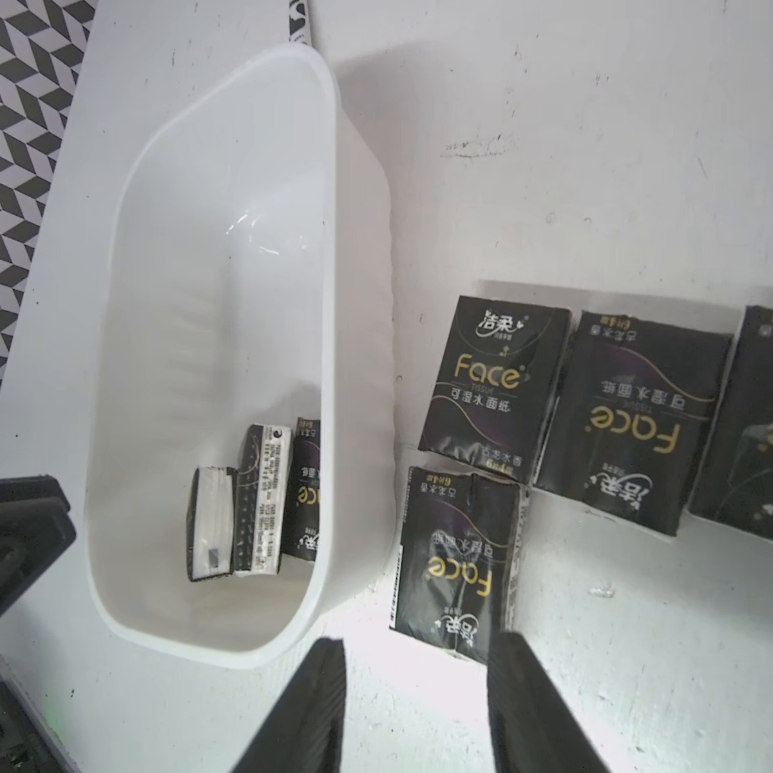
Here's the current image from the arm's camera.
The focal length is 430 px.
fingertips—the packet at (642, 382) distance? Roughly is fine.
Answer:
Approx. 4in
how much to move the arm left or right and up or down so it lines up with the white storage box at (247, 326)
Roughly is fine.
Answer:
Left: 3in / up: 0in
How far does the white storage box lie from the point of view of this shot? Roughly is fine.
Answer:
Approx. 10in
